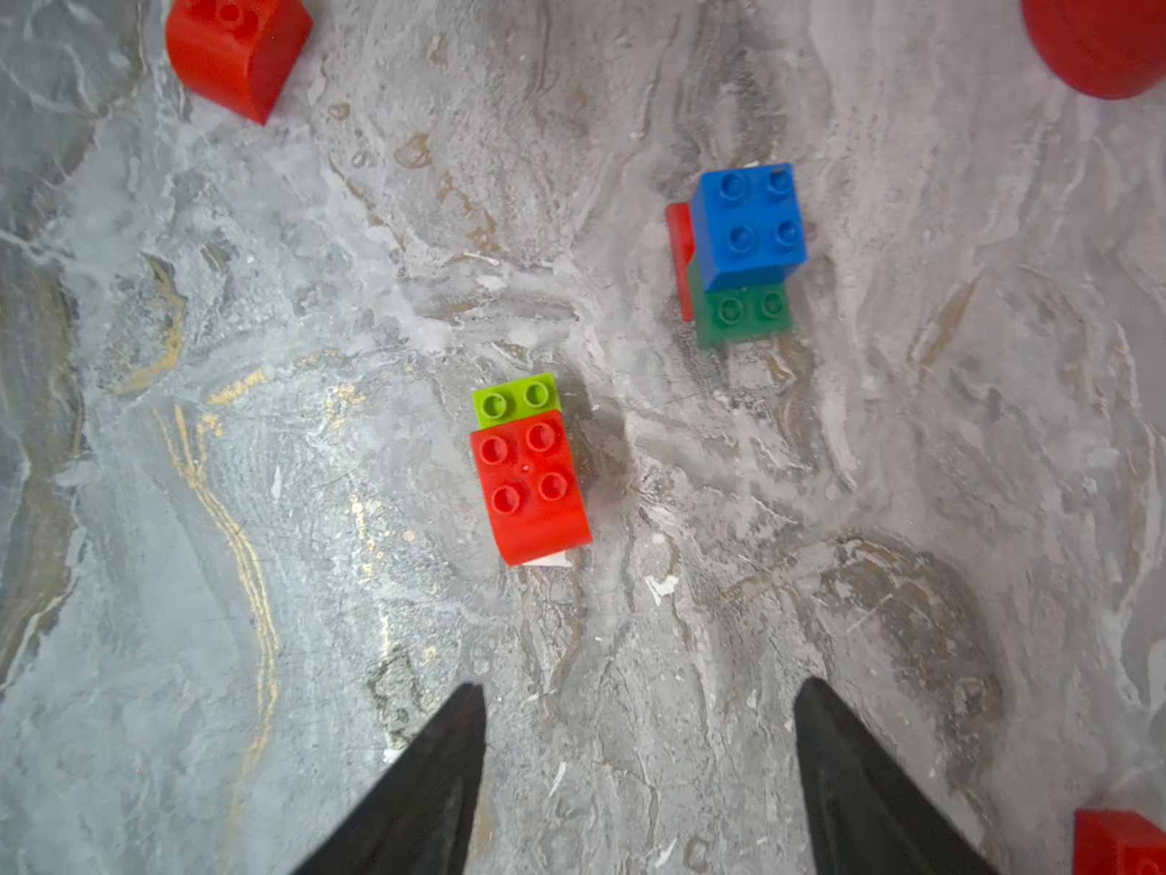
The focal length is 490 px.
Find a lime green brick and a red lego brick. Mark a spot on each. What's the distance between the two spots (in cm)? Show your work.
Lime green brick: at (520, 399), depth ≈ 18.4 cm
Red lego brick: at (525, 463), depth ≈ 16.9 cm
Offset across the image ≈ 2.2 cm
Depth offset = 18.4 − 16.9 = 1.5 cm
Straight-line distance = √(offset across the image² + depth offset²) = √(2.2² + 1.5²) = 2.7 cm
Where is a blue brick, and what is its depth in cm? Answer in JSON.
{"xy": [748, 229], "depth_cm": 15.9}
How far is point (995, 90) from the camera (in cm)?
23.8
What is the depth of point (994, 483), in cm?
22.8
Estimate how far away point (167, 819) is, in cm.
18.6
